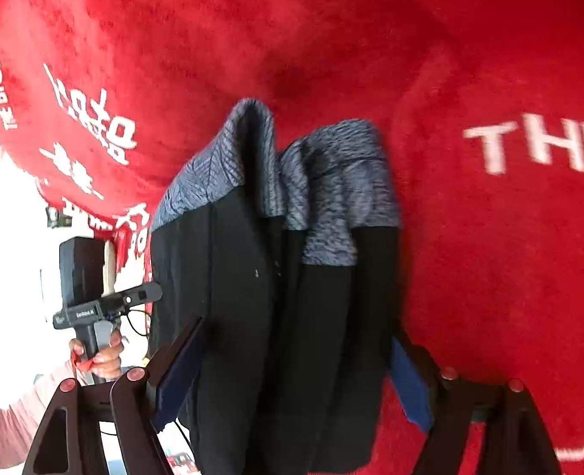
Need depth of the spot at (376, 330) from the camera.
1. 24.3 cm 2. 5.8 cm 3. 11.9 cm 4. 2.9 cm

3

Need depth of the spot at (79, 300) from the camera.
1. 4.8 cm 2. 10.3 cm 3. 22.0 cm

3

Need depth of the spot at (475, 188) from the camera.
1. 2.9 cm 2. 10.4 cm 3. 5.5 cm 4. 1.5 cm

2

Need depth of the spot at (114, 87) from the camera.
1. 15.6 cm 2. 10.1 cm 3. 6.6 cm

1

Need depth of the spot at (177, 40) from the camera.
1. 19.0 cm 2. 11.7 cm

2

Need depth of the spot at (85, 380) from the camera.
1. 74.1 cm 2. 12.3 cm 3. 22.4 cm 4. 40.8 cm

3

